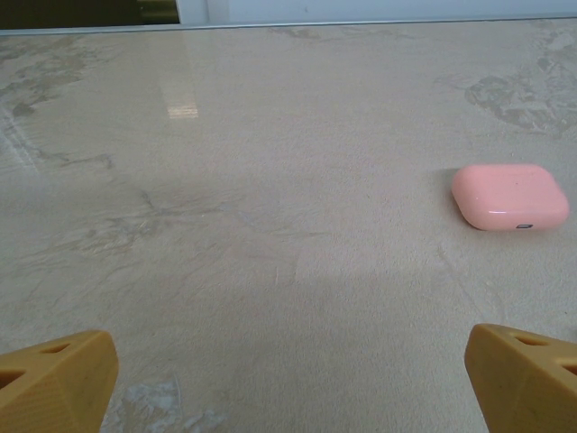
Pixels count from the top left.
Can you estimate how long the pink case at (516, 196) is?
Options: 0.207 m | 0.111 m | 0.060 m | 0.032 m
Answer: 0.060 m
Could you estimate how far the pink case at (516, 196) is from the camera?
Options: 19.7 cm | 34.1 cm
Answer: 19.7 cm
